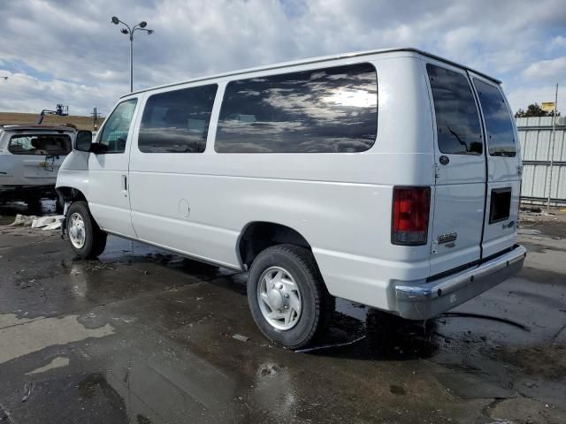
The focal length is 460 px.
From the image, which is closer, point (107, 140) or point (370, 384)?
point (370, 384)

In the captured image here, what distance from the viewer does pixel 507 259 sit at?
394 cm

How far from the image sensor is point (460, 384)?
326cm

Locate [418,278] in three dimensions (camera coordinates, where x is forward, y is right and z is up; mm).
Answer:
(3031, 886, -436)

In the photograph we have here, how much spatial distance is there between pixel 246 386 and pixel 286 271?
0.90 meters

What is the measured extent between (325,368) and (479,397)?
41.6 inches

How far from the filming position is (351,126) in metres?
3.21

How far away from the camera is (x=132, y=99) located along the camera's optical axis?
17.9 ft

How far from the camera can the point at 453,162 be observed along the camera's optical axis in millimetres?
3201

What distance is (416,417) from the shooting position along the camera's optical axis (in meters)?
2.85

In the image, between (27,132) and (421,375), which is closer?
(421,375)

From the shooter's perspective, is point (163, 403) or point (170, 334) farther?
point (170, 334)

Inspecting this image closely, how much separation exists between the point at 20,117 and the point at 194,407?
61245 millimetres

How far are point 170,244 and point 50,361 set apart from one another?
5.42ft

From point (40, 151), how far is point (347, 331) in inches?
363

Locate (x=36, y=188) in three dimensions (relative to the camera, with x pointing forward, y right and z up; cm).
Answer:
(1052, -557, 53)

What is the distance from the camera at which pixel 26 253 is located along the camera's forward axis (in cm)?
700

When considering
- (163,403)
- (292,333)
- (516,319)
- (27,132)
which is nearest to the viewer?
(163,403)

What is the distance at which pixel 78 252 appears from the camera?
21.4 feet

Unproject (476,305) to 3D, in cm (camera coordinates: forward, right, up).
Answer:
(495, 206, -99)

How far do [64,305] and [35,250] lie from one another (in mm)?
2941

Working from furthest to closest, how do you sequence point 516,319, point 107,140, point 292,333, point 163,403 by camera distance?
point 107,140, point 516,319, point 292,333, point 163,403

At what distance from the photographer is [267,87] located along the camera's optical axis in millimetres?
3836
